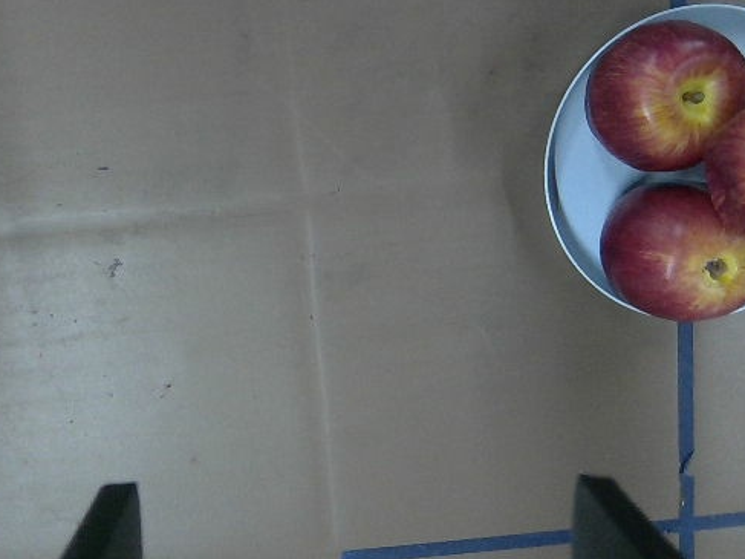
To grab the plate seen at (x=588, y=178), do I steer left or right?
right

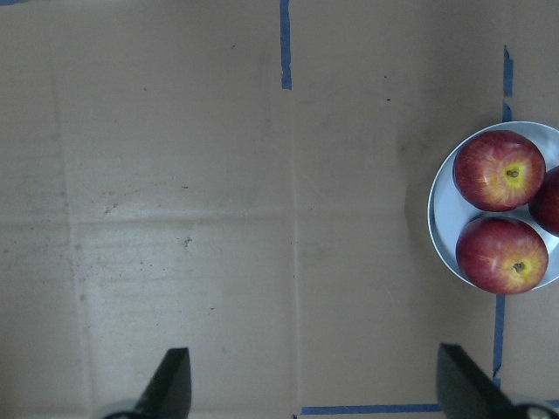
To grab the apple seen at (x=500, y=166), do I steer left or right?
right

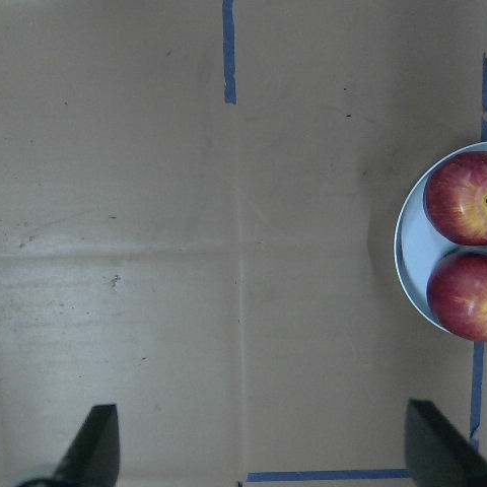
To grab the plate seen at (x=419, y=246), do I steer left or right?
right

